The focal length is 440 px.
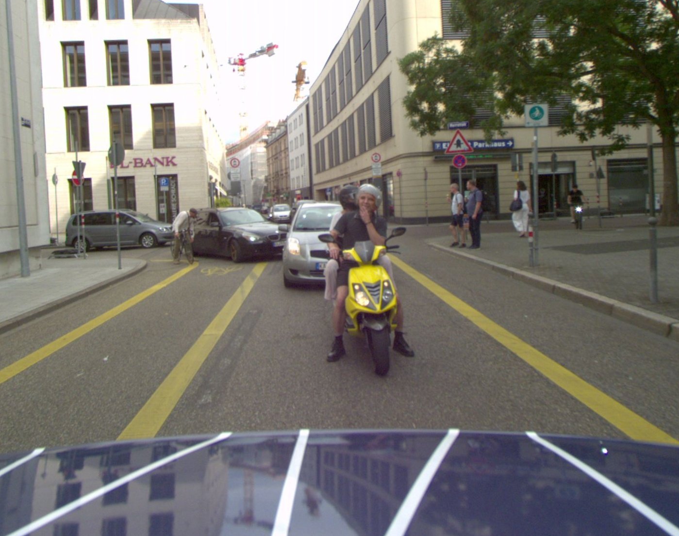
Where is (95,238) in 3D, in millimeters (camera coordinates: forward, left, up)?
(16672, 9662, 1133)

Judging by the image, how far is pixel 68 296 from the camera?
8281 millimetres

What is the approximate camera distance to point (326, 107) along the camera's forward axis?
172ft

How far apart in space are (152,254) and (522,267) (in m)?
12.4

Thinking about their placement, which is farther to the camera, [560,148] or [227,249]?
[560,148]

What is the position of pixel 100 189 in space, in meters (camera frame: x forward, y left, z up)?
(23.55, 13.57, 4.37)

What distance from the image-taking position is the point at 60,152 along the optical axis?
22.9 metres

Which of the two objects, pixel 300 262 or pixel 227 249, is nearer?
pixel 300 262

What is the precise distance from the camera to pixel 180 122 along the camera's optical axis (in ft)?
77.6

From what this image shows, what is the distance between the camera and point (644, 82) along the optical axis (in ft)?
54.8

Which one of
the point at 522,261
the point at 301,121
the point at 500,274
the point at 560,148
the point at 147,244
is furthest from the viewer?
the point at 301,121

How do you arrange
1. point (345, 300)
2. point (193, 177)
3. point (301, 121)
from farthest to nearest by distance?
point (301, 121) → point (193, 177) → point (345, 300)

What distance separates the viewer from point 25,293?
8447mm

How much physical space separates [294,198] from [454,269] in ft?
226

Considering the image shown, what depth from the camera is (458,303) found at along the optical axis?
7.15 m

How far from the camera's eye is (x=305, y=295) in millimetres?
7810

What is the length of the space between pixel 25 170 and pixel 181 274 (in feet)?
14.8

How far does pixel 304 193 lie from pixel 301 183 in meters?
2.43

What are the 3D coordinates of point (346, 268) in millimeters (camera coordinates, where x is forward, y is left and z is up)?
(4165, -46, 13)

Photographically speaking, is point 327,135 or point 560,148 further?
point 327,135

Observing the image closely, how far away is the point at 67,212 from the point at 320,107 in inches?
1526

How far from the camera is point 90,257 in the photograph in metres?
16.2

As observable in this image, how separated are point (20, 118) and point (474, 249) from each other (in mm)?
11709
